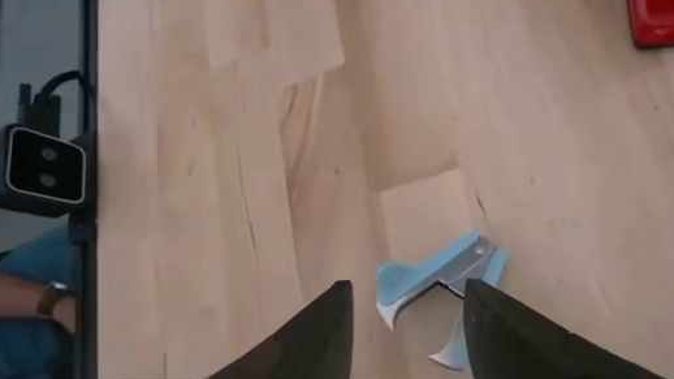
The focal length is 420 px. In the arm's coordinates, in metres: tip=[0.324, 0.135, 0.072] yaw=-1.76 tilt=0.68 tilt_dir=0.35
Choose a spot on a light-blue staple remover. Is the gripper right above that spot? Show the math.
Light-blue staple remover: pixel (445, 265)
Where the gripper would land: (469, 305)
Offset right in the image ≈ -0.006 m
Offset up in the image ≈ 0.016 m
Image right, in the arm's axes = (cos(yaw), sin(yaw)) = (cos(-1.76), sin(-1.76)) = (-0.188, -0.982)
Image up, in the arm's axes = (-sin(yaw), cos(yaw)) = (0.982, -0.188)
Move = offset right × image right + offset up × image up = -0.006 × (-0.188, -0.982) + 0.016 × (0.982, -0.188) = (0.017, 0.003) m
Target = tip + move = (0.324, 0.135) + (0.017, 0.003) = (0.341, 0.138) m
Distance to move = √(0.017² + 0.003²) = 0.017 m
Lined up (within 0.02 m)? 0.017 < 0.02, so yes
